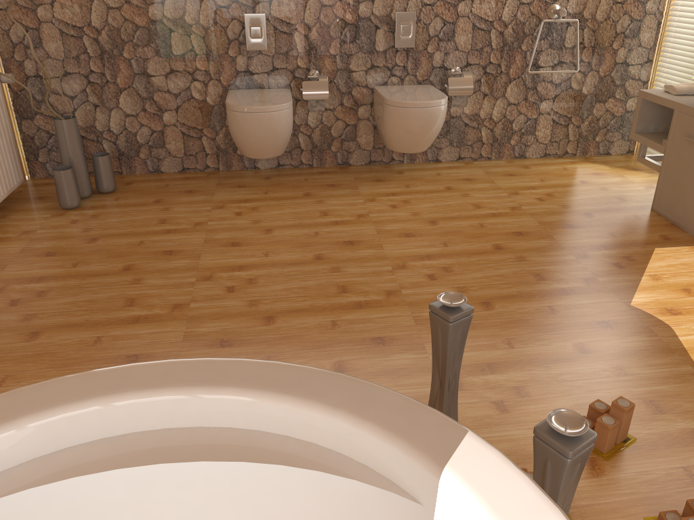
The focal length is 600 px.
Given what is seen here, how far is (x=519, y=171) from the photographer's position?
150 inches

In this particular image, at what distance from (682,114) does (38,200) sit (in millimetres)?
3408

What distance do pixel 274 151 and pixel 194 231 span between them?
746 millimetres

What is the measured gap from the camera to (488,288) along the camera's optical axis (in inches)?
95.9

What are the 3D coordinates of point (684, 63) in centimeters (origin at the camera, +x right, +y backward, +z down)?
(204, -363, -119)

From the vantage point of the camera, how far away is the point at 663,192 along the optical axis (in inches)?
122

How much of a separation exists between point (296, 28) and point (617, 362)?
257 centimetres

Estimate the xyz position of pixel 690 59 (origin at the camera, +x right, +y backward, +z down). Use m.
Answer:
(2.04, -3.57, -1.19)

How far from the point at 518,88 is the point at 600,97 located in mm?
565

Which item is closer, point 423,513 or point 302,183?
point 423,513

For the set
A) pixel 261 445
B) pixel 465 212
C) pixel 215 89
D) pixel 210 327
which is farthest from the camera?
pixel 215 89

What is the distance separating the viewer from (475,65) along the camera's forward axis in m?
3.73

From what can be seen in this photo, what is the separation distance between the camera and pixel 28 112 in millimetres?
3527

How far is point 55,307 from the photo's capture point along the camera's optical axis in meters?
2.31

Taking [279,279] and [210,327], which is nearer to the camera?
[210,327]

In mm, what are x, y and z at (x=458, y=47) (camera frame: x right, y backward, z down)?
(680, -3664, -1300)

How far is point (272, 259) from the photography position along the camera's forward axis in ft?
8.80

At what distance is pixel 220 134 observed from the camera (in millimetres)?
3719

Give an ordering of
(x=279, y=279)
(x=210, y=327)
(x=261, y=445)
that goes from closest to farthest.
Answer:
(x=261, y=445) < (x=210, y=327) < (x=279, y=279)

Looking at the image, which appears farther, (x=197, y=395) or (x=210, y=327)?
(x=210, y=327)

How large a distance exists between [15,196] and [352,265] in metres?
2.12

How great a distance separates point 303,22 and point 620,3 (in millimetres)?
1940

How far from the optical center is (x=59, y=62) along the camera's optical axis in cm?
343
